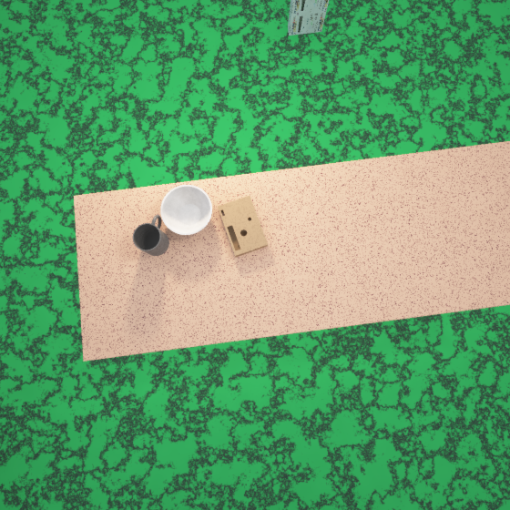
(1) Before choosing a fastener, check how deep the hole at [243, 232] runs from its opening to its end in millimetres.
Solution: 26
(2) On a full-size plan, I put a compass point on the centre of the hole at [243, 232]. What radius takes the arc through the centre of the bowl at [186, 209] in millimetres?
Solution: 177
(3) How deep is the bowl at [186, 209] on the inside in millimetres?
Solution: 58
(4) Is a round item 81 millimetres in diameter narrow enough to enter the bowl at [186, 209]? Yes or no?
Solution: yes
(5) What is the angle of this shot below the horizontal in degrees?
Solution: 82
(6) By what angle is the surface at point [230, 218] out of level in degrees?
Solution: 0
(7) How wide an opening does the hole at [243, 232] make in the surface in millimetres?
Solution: 20
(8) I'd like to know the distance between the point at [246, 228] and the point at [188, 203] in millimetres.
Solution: 199
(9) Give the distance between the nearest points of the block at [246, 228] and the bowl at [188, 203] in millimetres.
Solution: 22
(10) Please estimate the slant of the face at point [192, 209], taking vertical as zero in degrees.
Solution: 89
